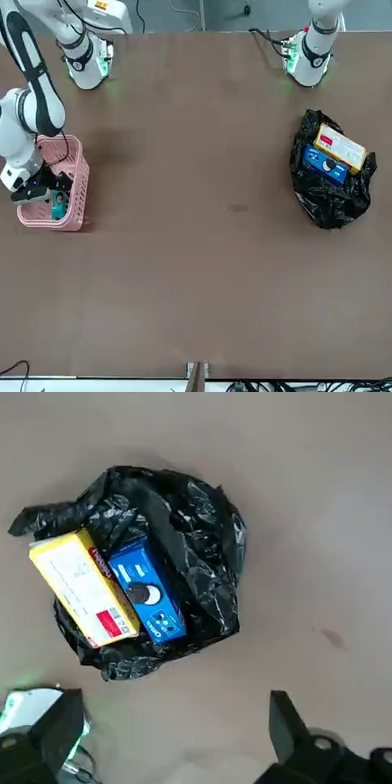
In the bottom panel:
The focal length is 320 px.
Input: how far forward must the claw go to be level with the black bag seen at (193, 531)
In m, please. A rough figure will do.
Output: 0.29 metres
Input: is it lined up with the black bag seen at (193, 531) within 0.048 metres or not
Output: no
